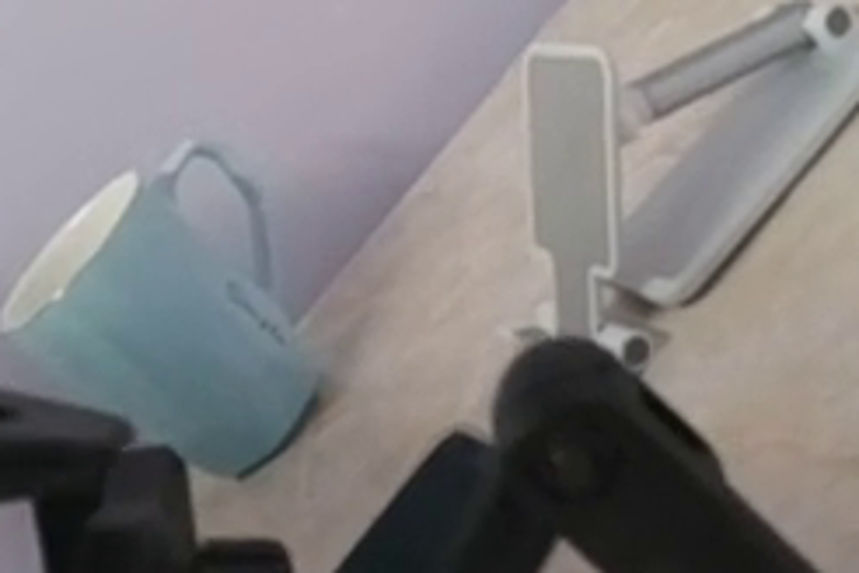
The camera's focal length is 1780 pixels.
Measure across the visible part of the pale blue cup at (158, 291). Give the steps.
Physical size ≈ 12.3 cm
Edge pixels: (85, 211), (290, 435)
Size in the image = √((290 - 85)² + (435 - 211)²) = 304 px
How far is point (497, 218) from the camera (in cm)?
69.4
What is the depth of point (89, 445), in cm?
22.5
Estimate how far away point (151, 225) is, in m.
0.661
